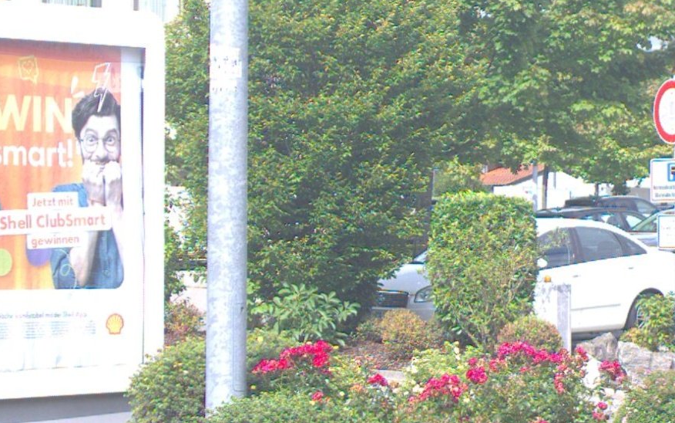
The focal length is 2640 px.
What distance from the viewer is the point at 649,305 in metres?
30.1

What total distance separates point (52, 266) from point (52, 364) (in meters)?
0.49

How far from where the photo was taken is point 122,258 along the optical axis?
13702 mm

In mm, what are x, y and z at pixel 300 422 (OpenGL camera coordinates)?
(-163, -917, -11564)

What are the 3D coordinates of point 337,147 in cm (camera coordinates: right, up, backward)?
(0, 63, -2628)

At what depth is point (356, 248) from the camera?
1075 inches

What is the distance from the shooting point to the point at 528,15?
96.4 ft

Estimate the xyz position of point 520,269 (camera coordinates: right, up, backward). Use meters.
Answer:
(1.74, -0.55, -25.04)

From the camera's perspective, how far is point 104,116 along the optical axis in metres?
13.7

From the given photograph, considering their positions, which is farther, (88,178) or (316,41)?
(316,41)

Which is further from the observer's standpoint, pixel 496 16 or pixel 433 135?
pixel 496 16

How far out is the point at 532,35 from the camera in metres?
29.6

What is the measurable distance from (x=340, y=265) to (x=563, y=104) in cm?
564

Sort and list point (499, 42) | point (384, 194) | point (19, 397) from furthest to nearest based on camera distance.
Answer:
point (499, 42), point (384, 194), point (19, 397)

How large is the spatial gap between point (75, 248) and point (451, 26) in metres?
14.1

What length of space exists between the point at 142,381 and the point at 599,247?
16.5 meters

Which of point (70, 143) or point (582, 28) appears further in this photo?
point (582, 28)

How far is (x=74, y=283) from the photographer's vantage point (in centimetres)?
1357

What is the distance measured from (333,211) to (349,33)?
72.5 inches

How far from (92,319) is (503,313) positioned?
38.9 feet

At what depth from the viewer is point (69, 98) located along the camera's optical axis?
533 inches

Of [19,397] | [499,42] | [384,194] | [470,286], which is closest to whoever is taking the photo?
[19,397]

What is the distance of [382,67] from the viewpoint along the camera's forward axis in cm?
2658
